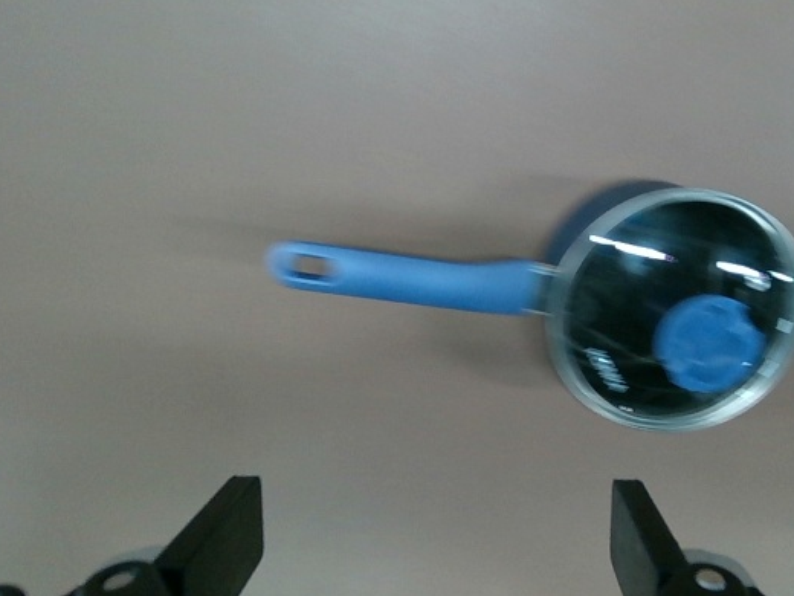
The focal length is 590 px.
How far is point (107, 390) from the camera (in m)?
0.466
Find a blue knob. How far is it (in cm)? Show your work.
Location: (707, 343)
Edge pixels: (684, 301), (733, 386)
Size in pixels = sqrt((733 - 684)^2 + (386 - 301)^2) = 98 px
Physical size: about 6.0 cm
Distance from the camera = focal length * physical size / size in pixels = 590 * 6.0 / 98 = 36.1 cm
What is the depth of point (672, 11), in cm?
41.8
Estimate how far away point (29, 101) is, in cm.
40.4
